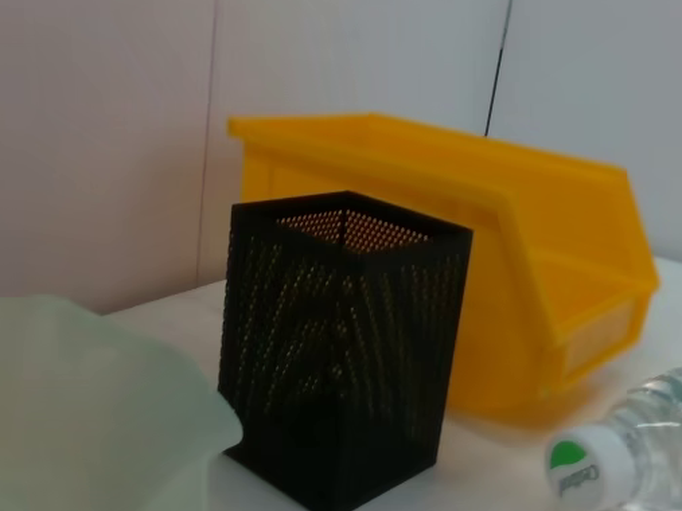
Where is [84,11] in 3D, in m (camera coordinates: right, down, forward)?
(-0.132, -0.126, 0.428)

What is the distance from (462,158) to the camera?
51.5cm

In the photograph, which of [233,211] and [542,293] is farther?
[542,293]

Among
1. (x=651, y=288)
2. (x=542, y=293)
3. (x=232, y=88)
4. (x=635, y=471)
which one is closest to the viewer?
(x=635, y=471)

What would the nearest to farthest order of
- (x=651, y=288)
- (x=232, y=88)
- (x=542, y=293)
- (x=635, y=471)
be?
(x=635, y=471) → (x=542, y=293) → (x=651, y=288) → (x=232, y=88)

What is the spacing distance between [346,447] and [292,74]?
336mm

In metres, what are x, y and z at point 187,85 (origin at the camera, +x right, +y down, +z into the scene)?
(-0.093, -0.103, 0.500)

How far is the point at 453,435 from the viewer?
0.39m

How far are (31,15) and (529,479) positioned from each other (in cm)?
32.1

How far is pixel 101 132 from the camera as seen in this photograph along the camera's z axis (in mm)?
458

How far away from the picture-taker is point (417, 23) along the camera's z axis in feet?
2.25

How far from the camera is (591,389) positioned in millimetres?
457

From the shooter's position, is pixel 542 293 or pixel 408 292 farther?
pixel 542 293

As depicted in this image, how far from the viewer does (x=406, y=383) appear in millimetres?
322

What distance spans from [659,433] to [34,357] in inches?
9.65

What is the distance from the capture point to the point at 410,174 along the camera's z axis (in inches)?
15.24

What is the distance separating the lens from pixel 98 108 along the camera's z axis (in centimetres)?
45.2

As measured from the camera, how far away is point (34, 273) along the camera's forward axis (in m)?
0.45

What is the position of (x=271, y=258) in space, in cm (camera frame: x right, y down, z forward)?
(-2.6, 0.1, 30.9)

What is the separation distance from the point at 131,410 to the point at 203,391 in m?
0.03

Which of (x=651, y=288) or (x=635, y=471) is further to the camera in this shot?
(x=651, y=288)

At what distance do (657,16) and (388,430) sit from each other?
22.47 inches

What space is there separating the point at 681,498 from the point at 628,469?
3.7 cm
